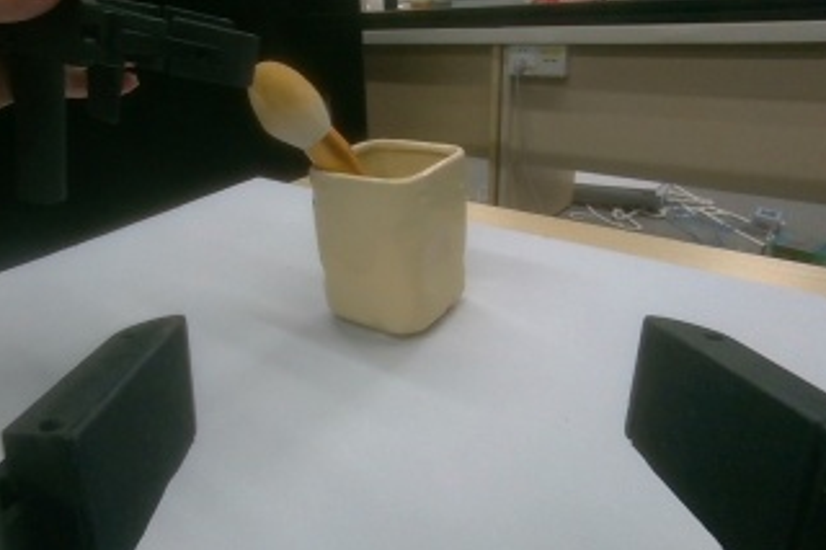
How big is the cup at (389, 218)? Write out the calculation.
Actual span: about 13.6 cm
Opposite edges: (389, 140), (389, 334)
Span in pixels = 334 - 140 = 194 px
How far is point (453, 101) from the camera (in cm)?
167.6
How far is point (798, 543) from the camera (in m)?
0.068
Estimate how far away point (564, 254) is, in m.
0.459
